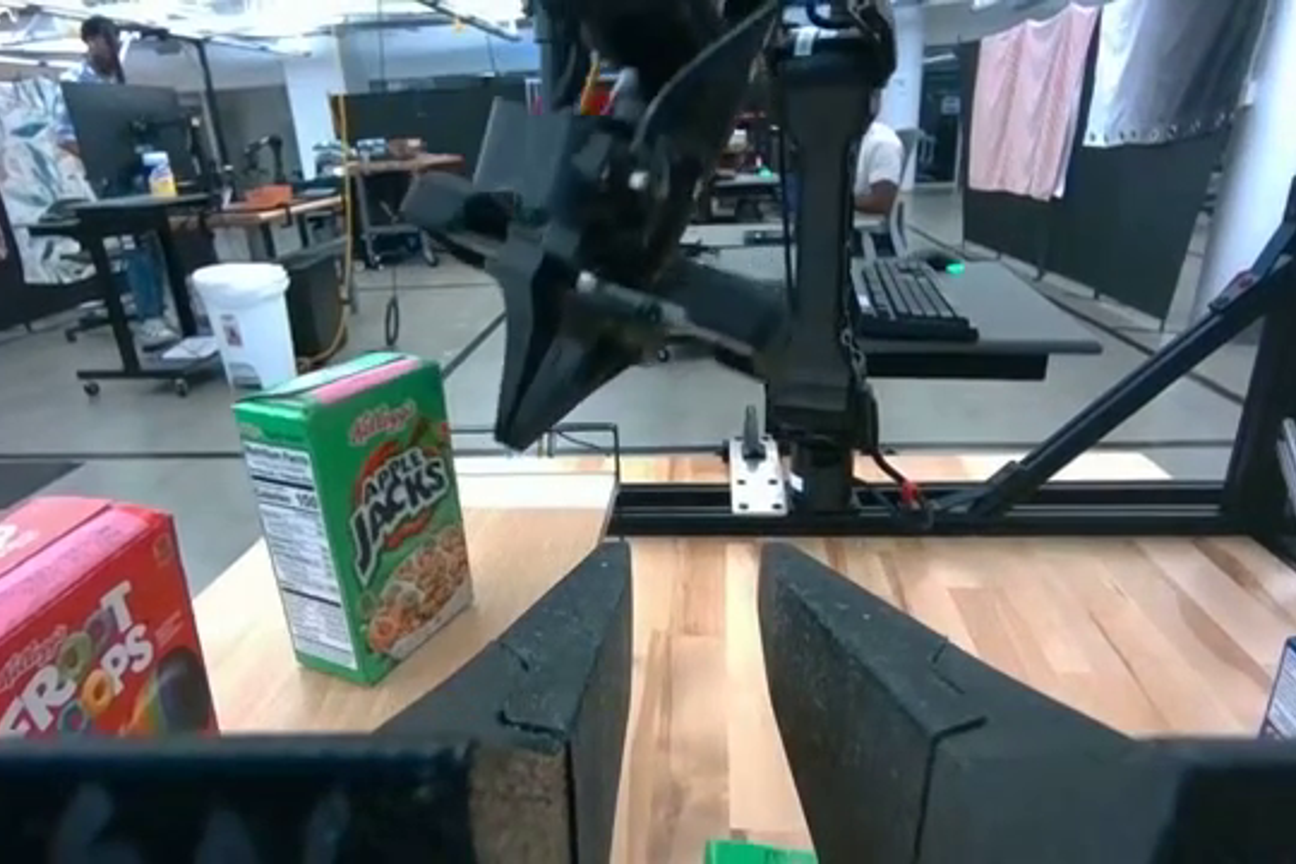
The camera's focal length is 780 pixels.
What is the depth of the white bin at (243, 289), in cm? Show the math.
True size ~ 36.2 cm
Edges: (213, 328), (290, 322)
Apparent size = sqrt((290 - 213)**2 + (328 - 322)**2) = 77 px
Distance from the camera = focal length * true size / apparent size = 780 * 36.2 / 77 = 366.7 cm
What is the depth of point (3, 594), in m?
0.160
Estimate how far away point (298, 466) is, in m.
0.276
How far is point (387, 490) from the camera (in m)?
0.304
